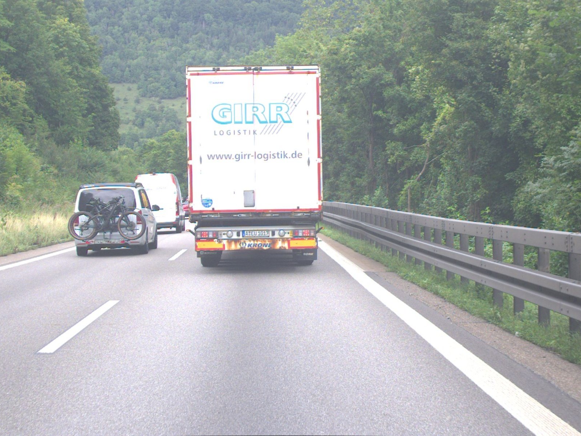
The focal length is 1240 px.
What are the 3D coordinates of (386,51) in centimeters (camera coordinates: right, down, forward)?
(478, -826, 6201)

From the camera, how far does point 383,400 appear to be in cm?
940

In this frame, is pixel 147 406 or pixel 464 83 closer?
pixel 147 406

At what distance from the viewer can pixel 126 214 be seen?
31.5 m

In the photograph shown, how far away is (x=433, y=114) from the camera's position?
194 ft

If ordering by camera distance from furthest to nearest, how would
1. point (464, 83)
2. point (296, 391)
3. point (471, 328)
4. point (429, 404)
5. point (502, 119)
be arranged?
point (464, 83), point (502, 119), point (471, 328), point (296, 391), point (429, 404)

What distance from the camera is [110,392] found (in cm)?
955

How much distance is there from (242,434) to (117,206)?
23698 millimetres

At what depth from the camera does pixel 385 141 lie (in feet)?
228

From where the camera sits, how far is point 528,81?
40688 mm

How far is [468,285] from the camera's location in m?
18.7

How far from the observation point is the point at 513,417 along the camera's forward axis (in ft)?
28.0

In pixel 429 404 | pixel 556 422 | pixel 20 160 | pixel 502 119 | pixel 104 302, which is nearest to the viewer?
pixel 556 422

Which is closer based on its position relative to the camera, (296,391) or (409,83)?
(296,391)

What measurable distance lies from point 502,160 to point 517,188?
1589mm

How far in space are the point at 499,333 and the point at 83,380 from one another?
549 cm

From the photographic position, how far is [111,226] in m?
31.0

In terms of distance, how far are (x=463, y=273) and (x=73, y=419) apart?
33.2ft

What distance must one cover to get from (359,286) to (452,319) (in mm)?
5672

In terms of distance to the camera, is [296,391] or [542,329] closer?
[296,391]

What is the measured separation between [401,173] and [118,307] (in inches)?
1995

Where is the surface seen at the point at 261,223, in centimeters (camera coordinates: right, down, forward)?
(-63, 11, 2679)

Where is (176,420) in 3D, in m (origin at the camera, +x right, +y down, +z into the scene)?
(-0.77, 1.36, 8.38)
